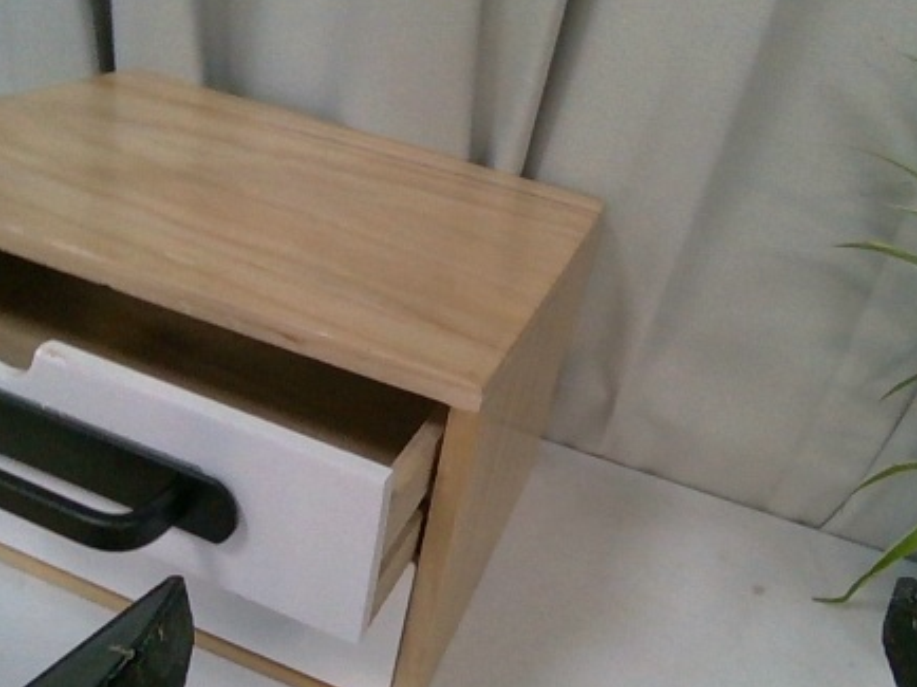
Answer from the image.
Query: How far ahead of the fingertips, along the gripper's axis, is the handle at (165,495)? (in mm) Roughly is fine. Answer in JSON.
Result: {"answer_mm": 162}
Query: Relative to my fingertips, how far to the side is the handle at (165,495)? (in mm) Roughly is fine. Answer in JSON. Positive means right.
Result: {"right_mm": -109}
